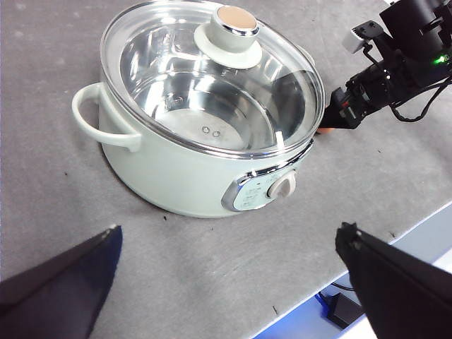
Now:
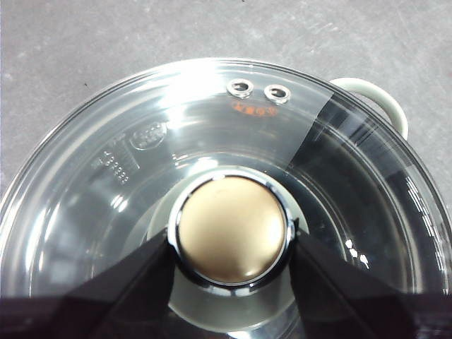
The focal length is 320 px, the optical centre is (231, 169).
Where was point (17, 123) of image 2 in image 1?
[73, 35]
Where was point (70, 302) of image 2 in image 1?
on the gripper
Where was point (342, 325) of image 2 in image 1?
on the gripper
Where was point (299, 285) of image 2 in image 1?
on the gripper
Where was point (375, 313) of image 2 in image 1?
on the gripper
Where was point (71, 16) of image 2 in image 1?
out of view
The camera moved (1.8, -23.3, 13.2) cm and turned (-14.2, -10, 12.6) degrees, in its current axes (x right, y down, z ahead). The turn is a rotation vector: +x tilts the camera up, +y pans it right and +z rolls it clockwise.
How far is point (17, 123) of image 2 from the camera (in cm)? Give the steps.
In image 1: (73, 35)
Lens distortion: small
Without the rotation = (73, 35) rotated by (14.2, 10, -12.6) degrees = (88, -18)
Parallax in y = -18 − 123 = -141 px
Pixels from centre = -18 − 169 = -187 px
Depth = (focal length × move down − pixels from centre × move ahead) / parallax = (320 × (-23.3) − (-187) × 13.2) / (-141) = (-7456 − (-2468.4)) / (-141) = -4987.6 / (-141) = 35.4 cm
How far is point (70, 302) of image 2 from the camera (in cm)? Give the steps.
In image 1: it moves with the camera, so can't triangulate
Depth ≈ 5.8 cm
